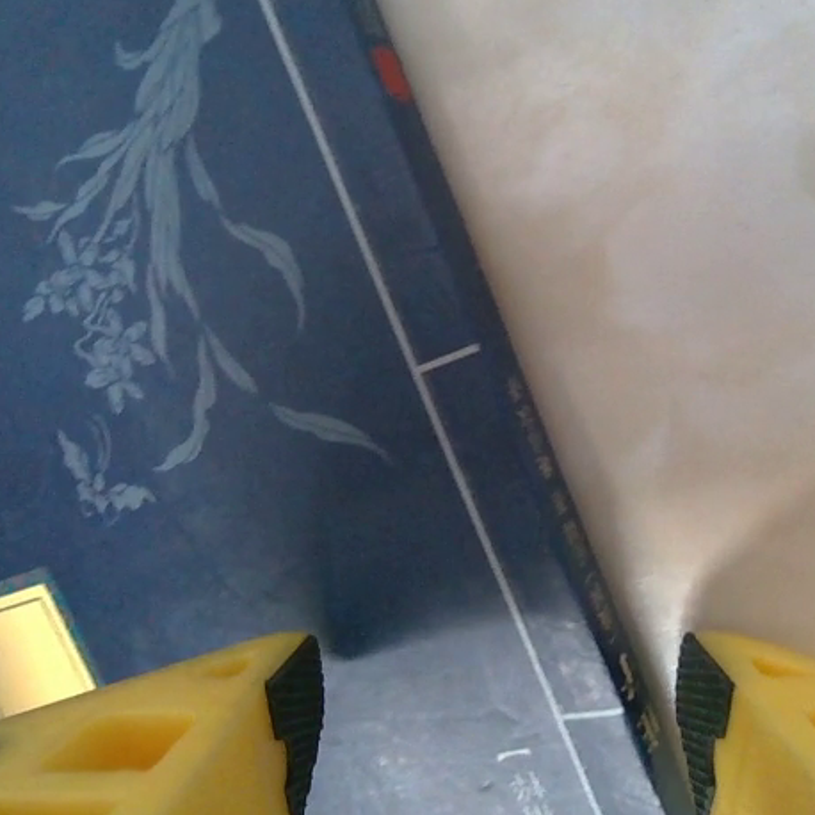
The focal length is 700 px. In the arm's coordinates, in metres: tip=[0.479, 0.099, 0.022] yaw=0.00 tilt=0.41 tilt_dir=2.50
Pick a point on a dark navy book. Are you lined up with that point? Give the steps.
Dark navy book: pixel (230, 403)
Where the gripper would land: (514, 645)
Offset right in the picture ≈ -0.042 m
Offset up in the picture ≈ 0.032 m
Picture right, in the arm's axes = (cos(yaw), sin(yaw)) = (cos(0.00), sin(0.00)) = (1.000, 0.000)
Picture up, in the arm's axes = (-sin(yaw), cos(yaw)) = (0.000, 1.000)
Move = offset right · picture right + offset up · picture up = -0.042 · (1.000, 0.000) + 0.032 · (0.000, 1.000) = (-0.042, 0.032) m
Target = tip + move = (0.479, 0.099) + (-0.042, 0.032) = (0.437, 0.131) m
Distance to move = √((-0.042)² + 0.032²) = 0.053 m
Lined up (within 0.02 m)? 0.053 ≥ 0.02, so no
